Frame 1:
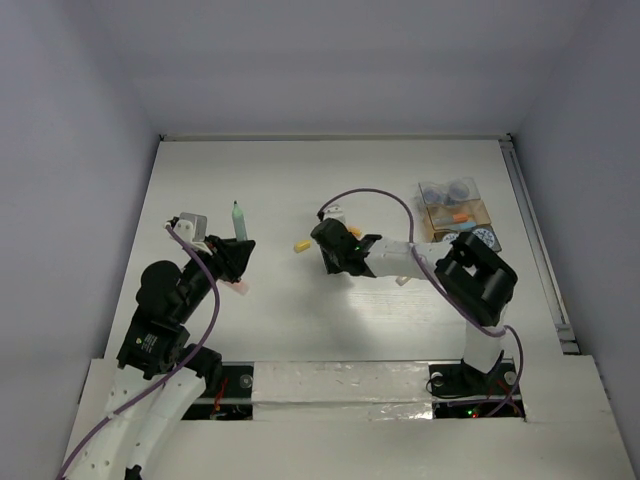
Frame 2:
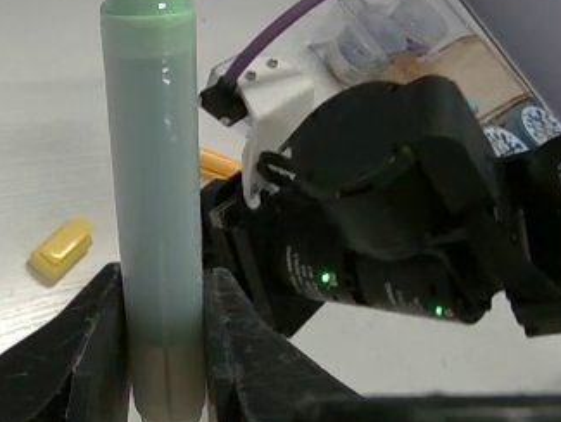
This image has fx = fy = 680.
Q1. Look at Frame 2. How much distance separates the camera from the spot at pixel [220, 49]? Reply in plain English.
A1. The spot at pixel [220, 49] sits 61.6 centimeters from the camera.

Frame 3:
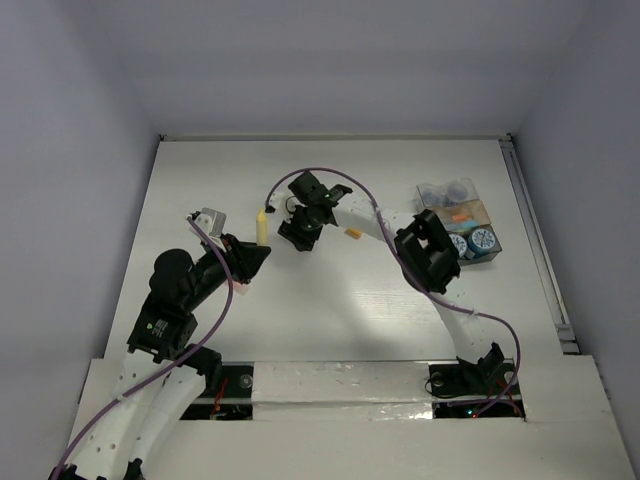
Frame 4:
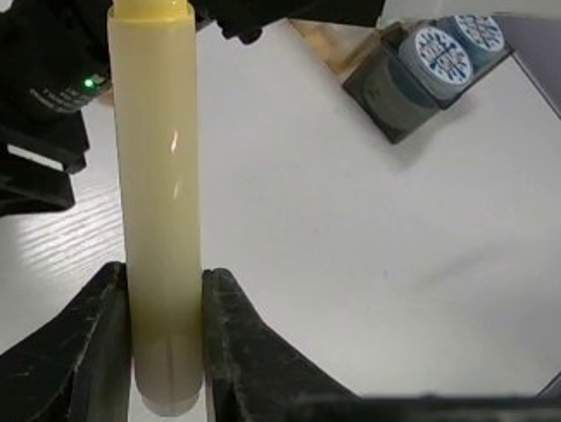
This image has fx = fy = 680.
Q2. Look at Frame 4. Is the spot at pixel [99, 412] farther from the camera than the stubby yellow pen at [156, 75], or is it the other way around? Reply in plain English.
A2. Of the spot at pixel [99, 412] and the stubby yellow pen at [156, 75], the more remote from the camera is the stubby yellow pen at [156, 75].

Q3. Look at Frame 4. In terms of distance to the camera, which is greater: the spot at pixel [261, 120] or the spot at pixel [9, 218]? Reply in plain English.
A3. Of the two, the spot at pixel [261, 120] and the spot at pixel [9, 218], the farther is the spot at pixel [261, 120].

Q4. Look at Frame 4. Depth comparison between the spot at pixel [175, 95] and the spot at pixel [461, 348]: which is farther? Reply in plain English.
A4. From the camera's viewpoint, the farther of the spot at pixel [175, 95] and the spot at pixel [461, 348] is the spot at pixel [461, 348].

